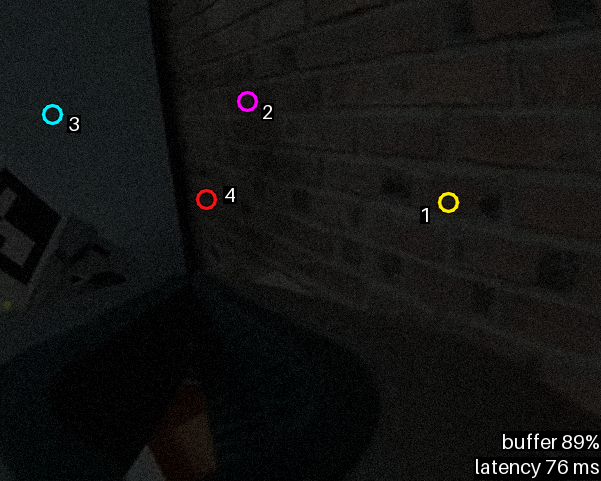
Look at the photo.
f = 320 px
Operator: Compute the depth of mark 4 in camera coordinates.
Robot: Around 84.5 cm
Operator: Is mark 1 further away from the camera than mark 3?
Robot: Nope
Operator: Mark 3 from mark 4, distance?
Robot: Around 45.4 cm
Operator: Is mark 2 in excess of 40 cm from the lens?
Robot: Yep
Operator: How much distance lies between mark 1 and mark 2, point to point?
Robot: Around 38.6 cm
